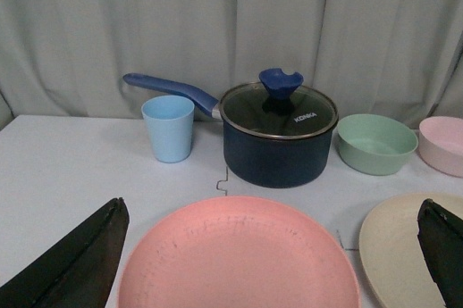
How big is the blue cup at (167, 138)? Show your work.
Physical span ≈ 10.2 cm
Edge pixels: (167, 95), (167, 162)
Apparent span = 162 - 95 = 67 px
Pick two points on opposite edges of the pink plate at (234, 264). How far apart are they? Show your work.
Physical span ≈ 22.4 cm
Edge pixels: (126, 266), (350, 266)
Apparent span = 350 - 126 = 224 px
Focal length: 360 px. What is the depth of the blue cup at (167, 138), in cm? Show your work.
Depth = focal length · physical span / apparent span = 360 · 10.2 / 67 = 54.8 cm
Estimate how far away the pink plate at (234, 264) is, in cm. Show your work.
Depth = focal length · physical span / apparent span = 360 · 22.4 / 224 = 36.0 cm
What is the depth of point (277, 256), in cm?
39.7
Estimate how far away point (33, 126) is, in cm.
64.3
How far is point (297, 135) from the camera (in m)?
0.456
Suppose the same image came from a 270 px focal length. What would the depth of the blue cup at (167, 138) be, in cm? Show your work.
Depth = focal length · physical span / apparent span = 270 · 10.2 / 67 = 41.1 cm
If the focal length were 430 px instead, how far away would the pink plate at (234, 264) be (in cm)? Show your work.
Depth = focal length · physical span / apparent span = 430 · 22.4 / 224 = 43.0 cm
